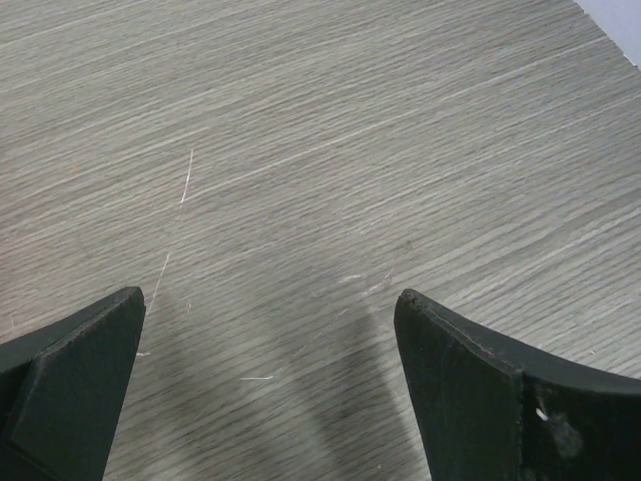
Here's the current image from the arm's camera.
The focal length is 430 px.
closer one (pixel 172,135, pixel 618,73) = pixel 172,135
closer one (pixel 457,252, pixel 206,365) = pixel 206,365
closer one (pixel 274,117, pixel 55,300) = pixel 55,300
